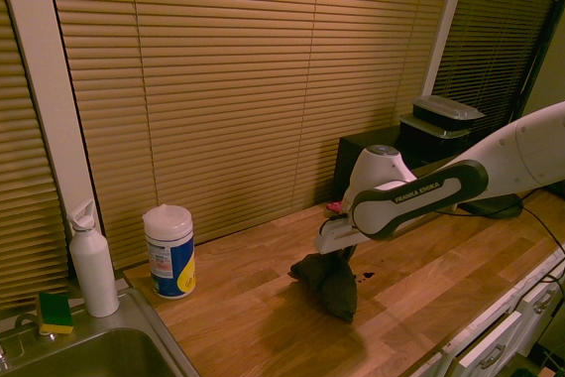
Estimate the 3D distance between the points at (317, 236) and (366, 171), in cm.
18.5
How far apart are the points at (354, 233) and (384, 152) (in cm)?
21.3
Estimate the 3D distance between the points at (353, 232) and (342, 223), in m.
0.051
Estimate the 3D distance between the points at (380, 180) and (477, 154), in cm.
22.0
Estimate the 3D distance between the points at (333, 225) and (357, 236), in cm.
9.3
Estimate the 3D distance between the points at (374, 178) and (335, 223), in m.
0.137
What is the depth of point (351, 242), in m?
0.939
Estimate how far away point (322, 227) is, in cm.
86.7
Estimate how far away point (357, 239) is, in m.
0.945
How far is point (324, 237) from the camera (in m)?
0.879
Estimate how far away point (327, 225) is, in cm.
87.0
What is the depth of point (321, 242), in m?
0.888
